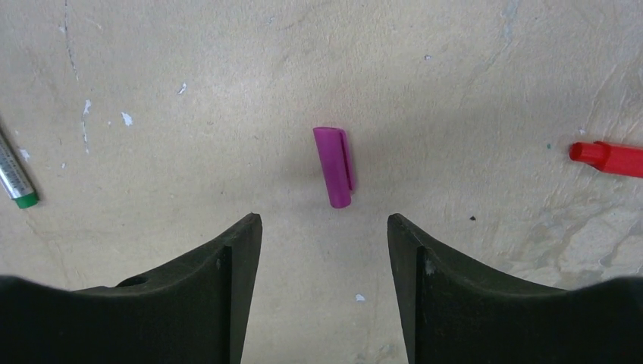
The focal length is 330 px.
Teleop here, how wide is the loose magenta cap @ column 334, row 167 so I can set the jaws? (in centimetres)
About 1.5 centimetres
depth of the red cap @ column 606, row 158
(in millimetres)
About 141 millimetres
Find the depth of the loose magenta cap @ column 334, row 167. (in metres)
About 0.163 metres
